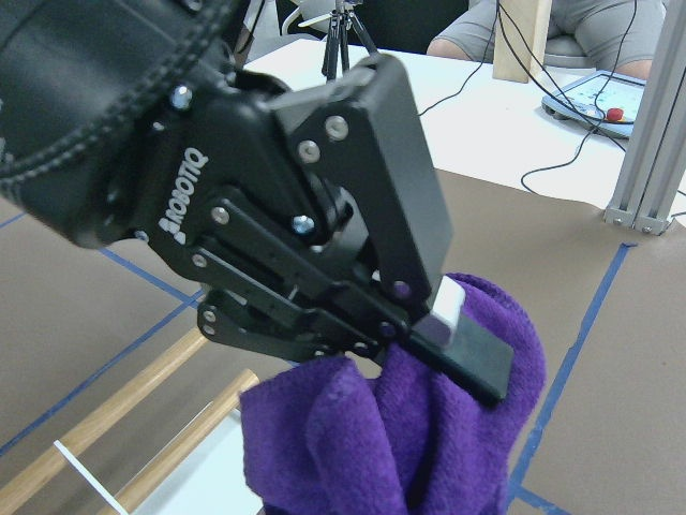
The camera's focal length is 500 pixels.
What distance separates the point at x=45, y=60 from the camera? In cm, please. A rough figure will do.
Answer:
Roughly 12 centimeters
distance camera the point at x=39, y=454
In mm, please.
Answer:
Roughly 463 millimeters
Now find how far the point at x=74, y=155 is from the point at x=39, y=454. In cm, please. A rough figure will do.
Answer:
Roughly 45 centimeters
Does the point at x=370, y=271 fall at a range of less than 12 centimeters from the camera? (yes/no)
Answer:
No
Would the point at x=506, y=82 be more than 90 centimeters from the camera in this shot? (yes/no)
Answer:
Yes
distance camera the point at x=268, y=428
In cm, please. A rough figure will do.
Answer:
Roughly 15 centimeters
